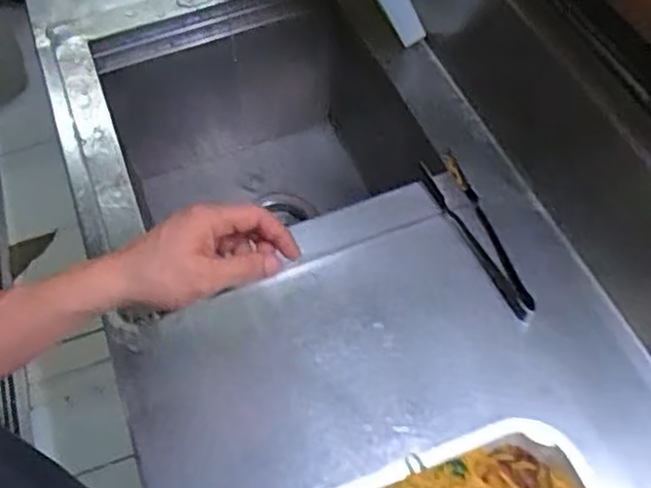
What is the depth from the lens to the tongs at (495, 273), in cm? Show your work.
Edges: (424, 164), (516, 316)
Actual span across the view ≈ 16.8 cm
Span in the image = √((516 - 424)² + (316 - 164)²) = 178 px
Focal length ≈ 740 px
Depth = focal length × actual span / span in the image = 740 × 16.8 / 178 = 69.8 cm
